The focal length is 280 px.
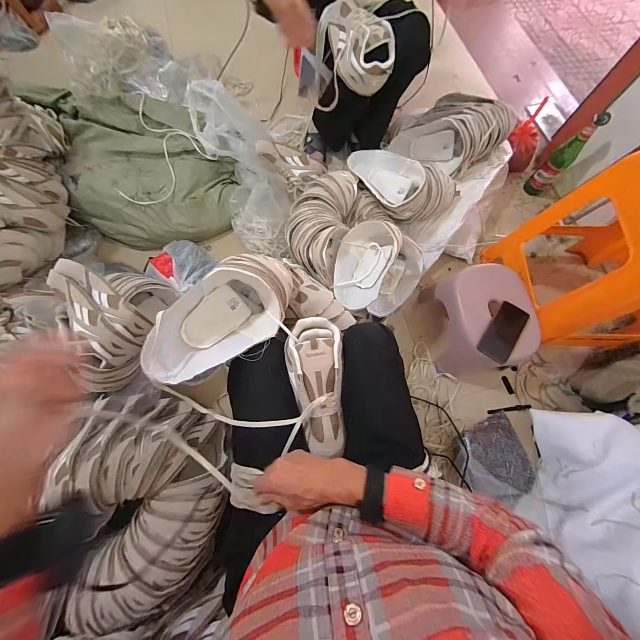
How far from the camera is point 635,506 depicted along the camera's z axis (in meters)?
0.648

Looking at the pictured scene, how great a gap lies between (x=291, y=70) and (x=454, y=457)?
5.449 feet

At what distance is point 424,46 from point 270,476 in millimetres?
1096

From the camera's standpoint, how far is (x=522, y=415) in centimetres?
83.6

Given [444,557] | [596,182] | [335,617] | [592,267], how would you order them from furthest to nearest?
[592,267]
[596,182]
[444,557]
[335,617]

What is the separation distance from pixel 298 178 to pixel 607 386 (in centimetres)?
114.4

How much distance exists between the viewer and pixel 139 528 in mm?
599

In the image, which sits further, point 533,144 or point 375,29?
point 533,144

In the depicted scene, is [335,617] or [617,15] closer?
[335,617]

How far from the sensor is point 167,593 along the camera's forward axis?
561mm

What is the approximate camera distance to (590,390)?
85.2 centimetres

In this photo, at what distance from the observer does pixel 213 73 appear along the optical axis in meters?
1.107

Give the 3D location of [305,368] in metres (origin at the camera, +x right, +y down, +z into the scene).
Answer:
(-0.025, 0.084, 0.495)

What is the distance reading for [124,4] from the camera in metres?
1.605

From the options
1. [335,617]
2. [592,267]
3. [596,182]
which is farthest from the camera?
[592,267]

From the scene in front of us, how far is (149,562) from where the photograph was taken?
55.5cm

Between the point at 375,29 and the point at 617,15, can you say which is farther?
the point at 617,15

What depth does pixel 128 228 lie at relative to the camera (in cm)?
94.6

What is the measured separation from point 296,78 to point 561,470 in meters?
1.731

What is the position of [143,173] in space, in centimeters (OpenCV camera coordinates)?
(-60.6, -50.3, 96.8)

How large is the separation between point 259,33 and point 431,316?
136.2 centimetres

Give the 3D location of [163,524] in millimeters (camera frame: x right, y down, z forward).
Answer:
(-326, 426, 588)

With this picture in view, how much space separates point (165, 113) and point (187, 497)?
123.9cm
